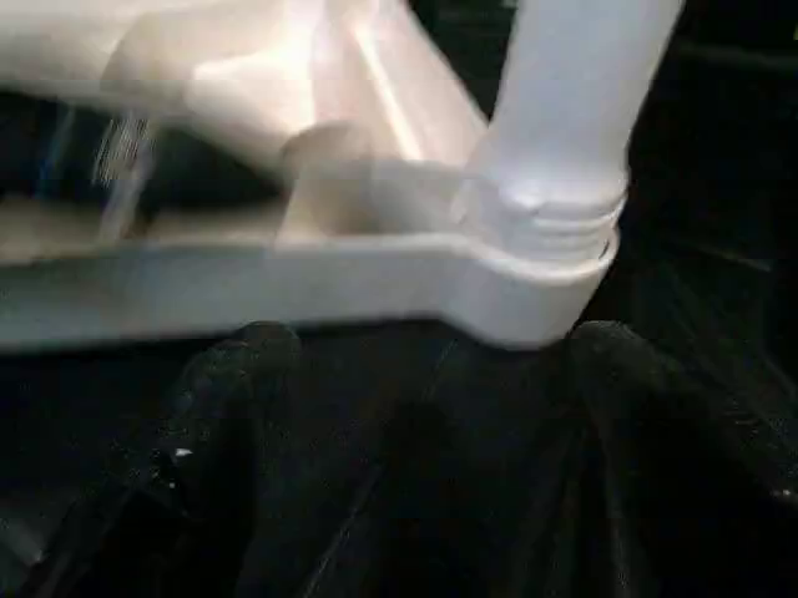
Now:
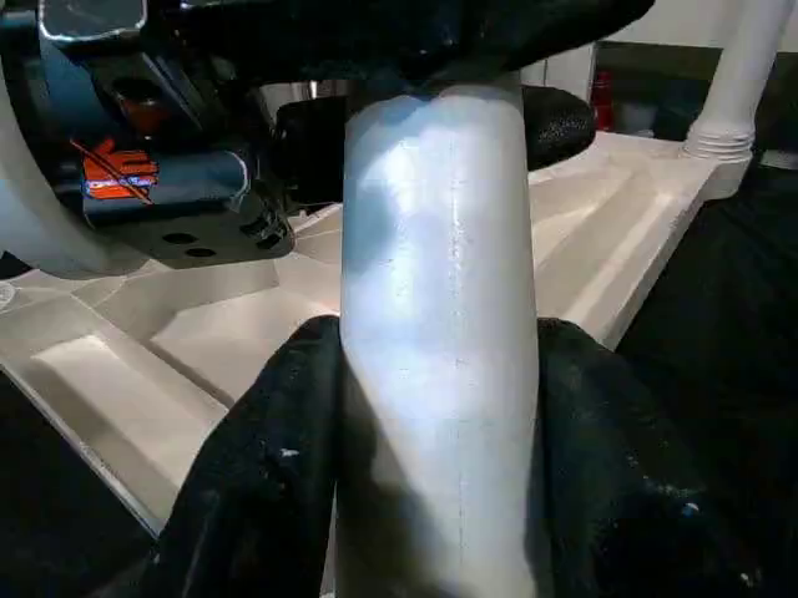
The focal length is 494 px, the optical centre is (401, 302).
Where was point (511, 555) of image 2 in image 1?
out of view
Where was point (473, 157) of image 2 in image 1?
out of view
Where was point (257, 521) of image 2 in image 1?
on the gripper
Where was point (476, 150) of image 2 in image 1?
out of view
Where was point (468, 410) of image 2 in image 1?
out of view
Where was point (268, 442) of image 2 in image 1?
on the gripper
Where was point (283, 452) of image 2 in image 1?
on the gripper
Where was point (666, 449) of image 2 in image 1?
on the gripper
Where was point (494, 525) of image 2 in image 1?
out of view
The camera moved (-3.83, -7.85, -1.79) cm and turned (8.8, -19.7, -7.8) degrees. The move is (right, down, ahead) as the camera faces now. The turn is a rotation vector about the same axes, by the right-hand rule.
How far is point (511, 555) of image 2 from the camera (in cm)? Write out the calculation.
In image 1: out of view, so can't triangulate
Depth ≈ 8.1 cm
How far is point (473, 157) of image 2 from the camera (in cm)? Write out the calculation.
In image 1: out of view, so can't triangulate
Depth ≈ 9.1 cm
